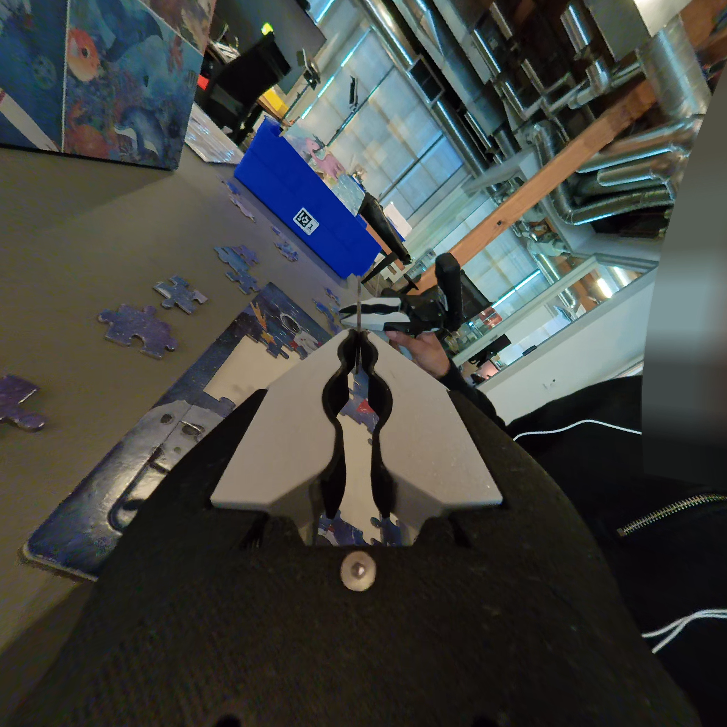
Prompt: Identify the one closer to the camera: the point at (170, 456) or the point at (635, 131).
Response: the point at (170, 456)

Prompt: Identify the one closer to the camera: the point at (689, 694) or the point at (170, 37).
Response: the point at (689, 694)

Prompt: Identify the one closer to the camera: the point at (472, 118) or the point at (451, 277).
Response: the point at (451, 277)

